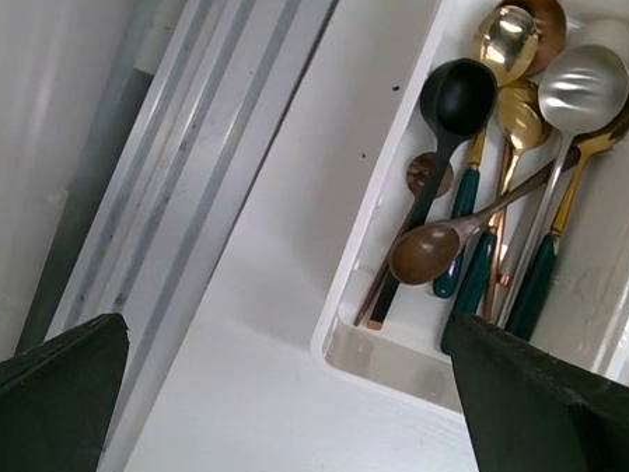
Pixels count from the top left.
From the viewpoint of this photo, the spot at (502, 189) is thirty-five centimetres away.
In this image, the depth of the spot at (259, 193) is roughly thirty-eight centimetres.
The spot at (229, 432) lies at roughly thirty-seven centimetres from the camera.
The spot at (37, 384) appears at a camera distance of ten centimetres.
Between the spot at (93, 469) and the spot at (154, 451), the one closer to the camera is the spot at (93, 469).
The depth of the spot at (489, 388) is eleven centimetres.
